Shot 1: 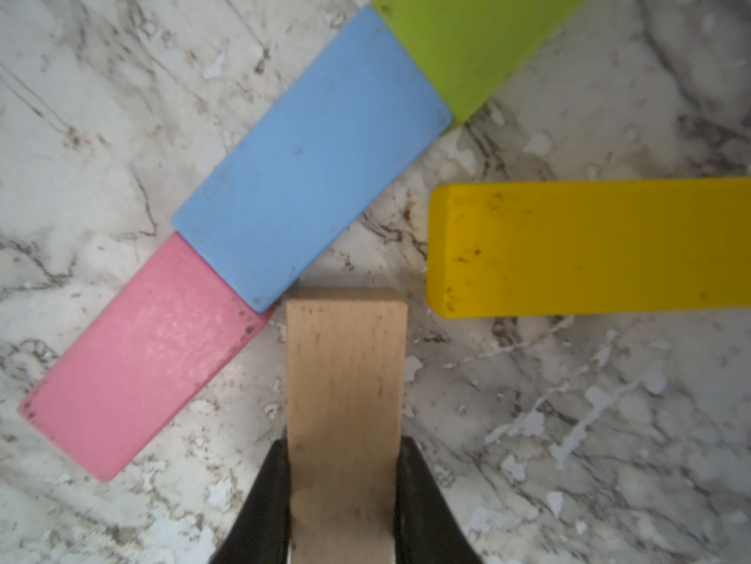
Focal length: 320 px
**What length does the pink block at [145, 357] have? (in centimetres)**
5.9

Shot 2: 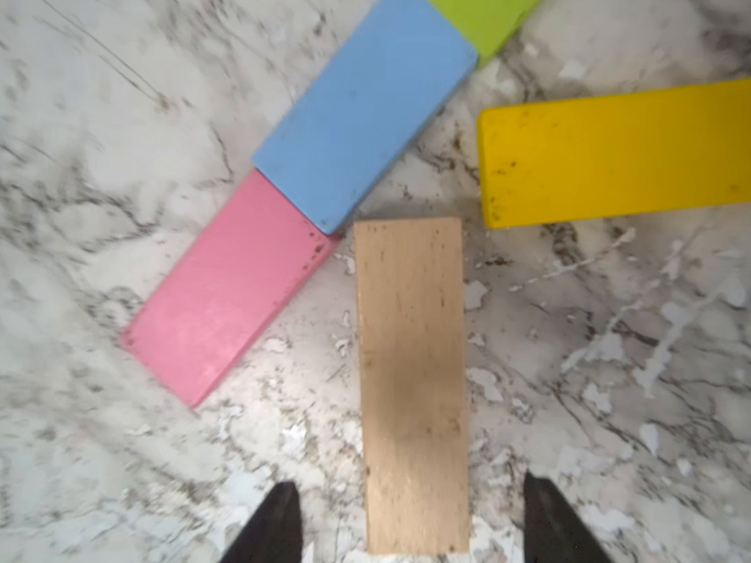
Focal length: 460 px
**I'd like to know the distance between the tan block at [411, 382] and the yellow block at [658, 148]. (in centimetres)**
8.7

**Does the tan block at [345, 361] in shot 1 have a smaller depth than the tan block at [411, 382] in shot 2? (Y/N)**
Y

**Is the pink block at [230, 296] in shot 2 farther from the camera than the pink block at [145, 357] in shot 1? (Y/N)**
Y

